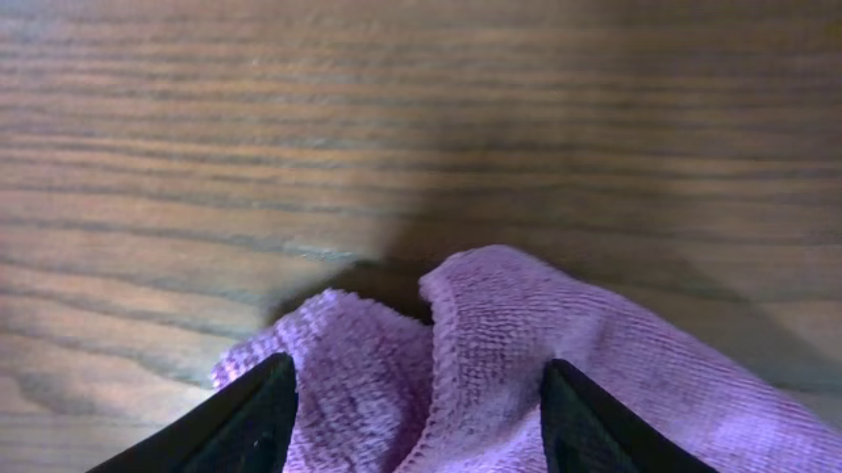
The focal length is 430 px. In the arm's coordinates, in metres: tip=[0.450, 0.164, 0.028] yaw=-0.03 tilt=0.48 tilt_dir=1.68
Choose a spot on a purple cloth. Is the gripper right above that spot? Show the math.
Purple cloth: pixel (419, 400)
Where the gripper would land: (421, 370)
Gap right in the picture ≈ -0.001 m
Gap up in the picture ≈ -0.007 m
Picture right, in the arm's axes = (cos(yaw), sin(yaw)) = (cos(-0.03), sin(-0.03)) = (1.000, -0.030)
Picture up, in the arm's axes = (-sin(yaw), cos(yaw)) = (0.030, 1.000)
Move = gap right × picture right + gap up × picture up = -0.001 × (1.000, -0.030) + (-0.007) × (0.030, 1.000) = (-0.001, -0.007) m
Goal = tip + move = (0.450, 0.164) + (-0.001, -0.007) = (0.449, 0.157) m
Distance to move = √((-0.001)² + (-0.007)²) = 0.007 m
Lined up (within 0.02 m)? 0.007 < 0.02, so yes
